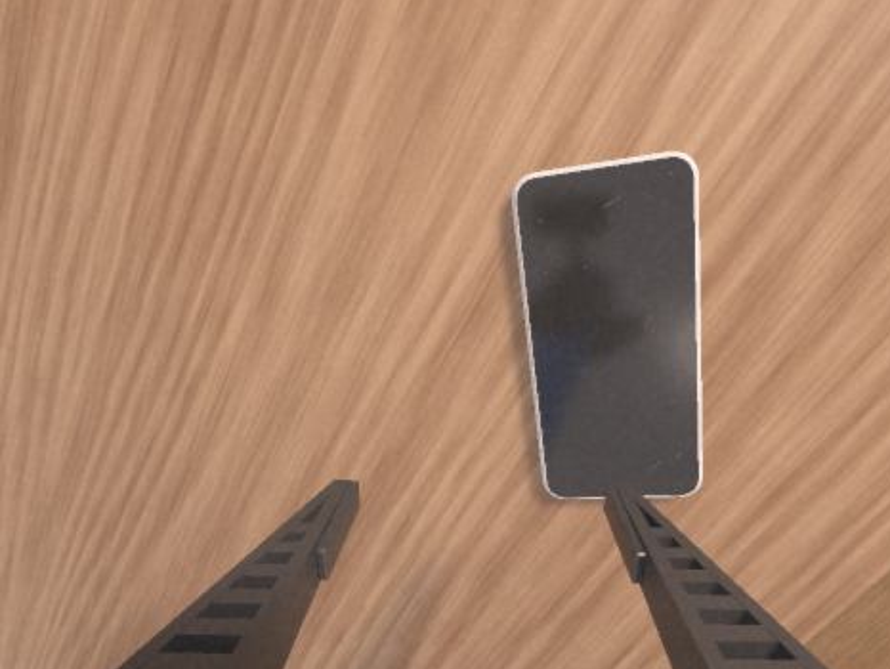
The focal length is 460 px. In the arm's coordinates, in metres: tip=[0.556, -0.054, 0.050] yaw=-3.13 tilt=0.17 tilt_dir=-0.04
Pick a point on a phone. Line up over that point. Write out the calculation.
Phone: at (614, 323)
Going straight down, the gripper lands at: (515, 387)
Error right in the image ≈ 0.039 m
Error up in the image ≈ 0.034 m
Image right, in the arm's axes = (cos(yaw), sin(yaw)) = (cos(-3.13), sin(-3.13)) = (-1.000, -0.012)
Image up, in the arm's axes = (-sin(yaw), cos(yaw)) = (0.012, -1.000)
Move = error right × image right + error up × image up = 0.039 × (-1.000, -0.012) + 0.034 × (0.012, -1.000) = (-0.039, -0.034) m
Target = tip + move = (0.556, -0.054) + (-0.039, -0.034) = (0.517, -0.088) m
Distance to move = √((-0.039)² + (-0.034)²) = 0.052 m
Lined up before moving (within 0.02 m)? 0.052 ≥ 0.02, so no
